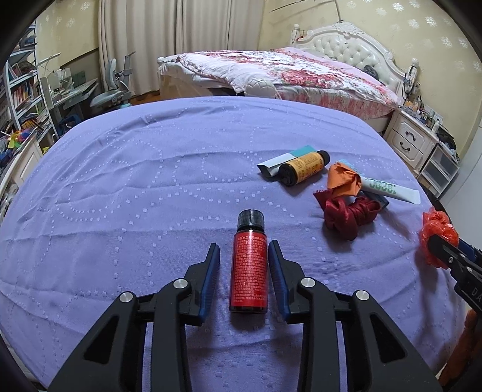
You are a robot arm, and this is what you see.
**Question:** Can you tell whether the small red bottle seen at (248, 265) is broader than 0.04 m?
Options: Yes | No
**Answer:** No

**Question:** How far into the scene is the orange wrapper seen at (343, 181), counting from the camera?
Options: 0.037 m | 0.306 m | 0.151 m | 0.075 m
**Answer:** 0.151 m

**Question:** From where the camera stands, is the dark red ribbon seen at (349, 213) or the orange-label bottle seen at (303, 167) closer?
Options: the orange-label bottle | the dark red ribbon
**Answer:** the dark red ribbon

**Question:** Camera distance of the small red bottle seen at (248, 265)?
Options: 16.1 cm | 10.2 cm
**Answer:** 10.2 cm

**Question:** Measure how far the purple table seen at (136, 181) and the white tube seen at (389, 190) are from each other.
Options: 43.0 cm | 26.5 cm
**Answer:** 26.5 cm

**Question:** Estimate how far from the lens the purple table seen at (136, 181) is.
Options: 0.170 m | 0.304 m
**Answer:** 0.170 m

